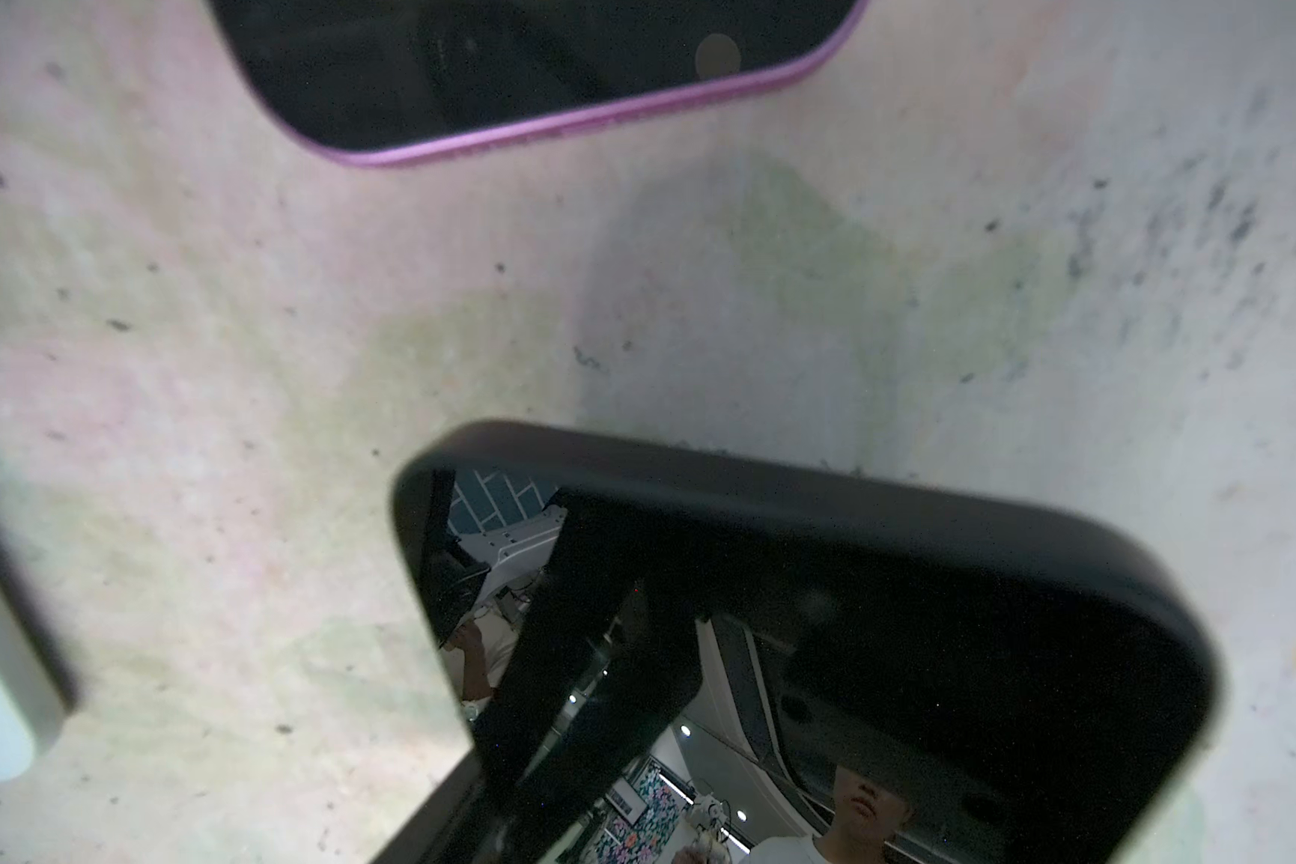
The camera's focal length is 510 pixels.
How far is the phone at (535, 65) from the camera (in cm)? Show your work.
True size ≈ 6.3 cm
Edge pixels: (239, 65), (818, 65)
Size in pixels = 818 - 239 = 579 px
Distance from the camera = focal length * true size / size in pixels = 510 * 6.3 / 579 = 5.5 cm
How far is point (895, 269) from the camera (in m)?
0.071
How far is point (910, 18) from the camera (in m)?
0.061
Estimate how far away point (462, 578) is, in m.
0.081
